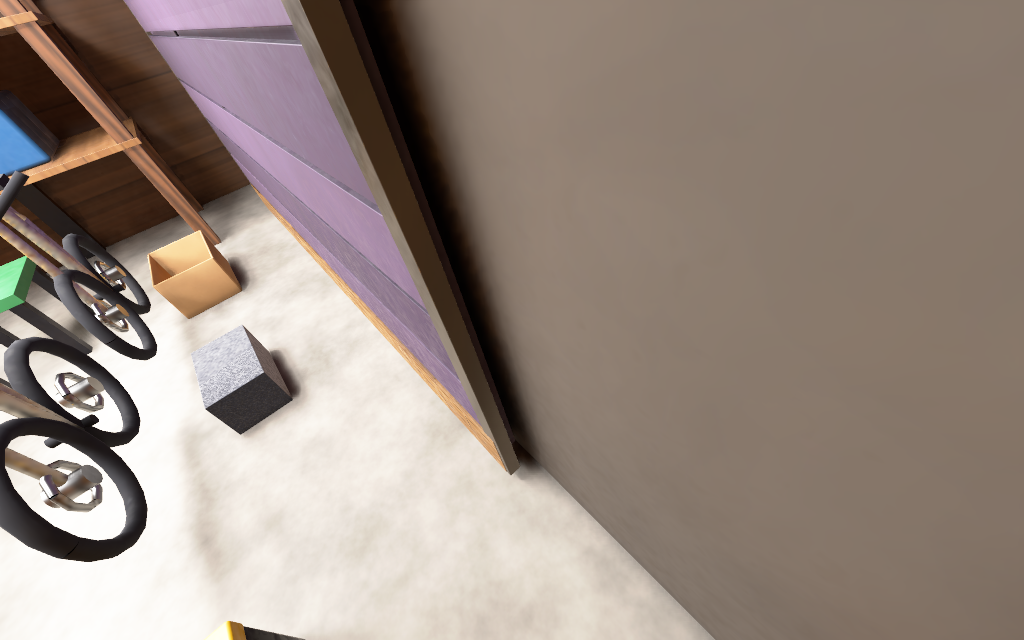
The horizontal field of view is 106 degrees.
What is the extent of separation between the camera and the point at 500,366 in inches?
41.88

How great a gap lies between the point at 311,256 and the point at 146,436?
1.324 meters

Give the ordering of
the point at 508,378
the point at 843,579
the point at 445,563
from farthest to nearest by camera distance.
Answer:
the point at 445,563, the point at 508,378, the point at 843,579

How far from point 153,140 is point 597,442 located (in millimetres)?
4659

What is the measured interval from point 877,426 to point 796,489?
0.518 ft

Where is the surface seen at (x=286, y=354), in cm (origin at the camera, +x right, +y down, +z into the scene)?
(-120.4, 18.4, 207.1)

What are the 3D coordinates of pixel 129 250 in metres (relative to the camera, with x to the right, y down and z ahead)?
(-3.374, -0.613, 3.422)

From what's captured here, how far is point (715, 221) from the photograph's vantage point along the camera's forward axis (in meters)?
0.323

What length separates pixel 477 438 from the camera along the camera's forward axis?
1.432 meters

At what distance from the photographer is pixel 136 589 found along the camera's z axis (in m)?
1.352

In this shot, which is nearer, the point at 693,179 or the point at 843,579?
the point at 693,179

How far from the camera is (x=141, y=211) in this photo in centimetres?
361.4

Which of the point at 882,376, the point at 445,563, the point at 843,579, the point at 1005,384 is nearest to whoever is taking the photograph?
the point at 1005,384

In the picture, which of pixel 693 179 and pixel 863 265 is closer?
pixel 863 265

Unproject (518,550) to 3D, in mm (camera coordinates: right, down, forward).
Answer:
(20, 725, 1220)

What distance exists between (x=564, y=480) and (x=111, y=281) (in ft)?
8.159

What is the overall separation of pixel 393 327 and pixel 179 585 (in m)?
1.132

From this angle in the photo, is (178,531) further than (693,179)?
Yes

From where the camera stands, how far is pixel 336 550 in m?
1.320

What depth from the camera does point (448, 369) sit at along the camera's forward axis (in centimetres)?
109.5

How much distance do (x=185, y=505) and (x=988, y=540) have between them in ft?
7.090

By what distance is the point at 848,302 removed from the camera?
280 millimetres

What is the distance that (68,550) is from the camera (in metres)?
0.984
